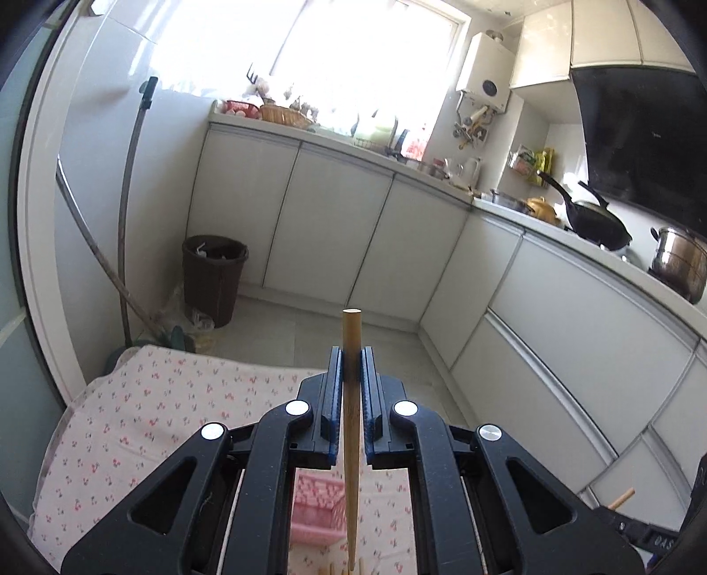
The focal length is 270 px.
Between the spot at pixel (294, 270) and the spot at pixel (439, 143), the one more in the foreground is the spot at pixel (294, 270).
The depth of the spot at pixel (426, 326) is 1.3 m.
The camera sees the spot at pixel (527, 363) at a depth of 0.7 m.
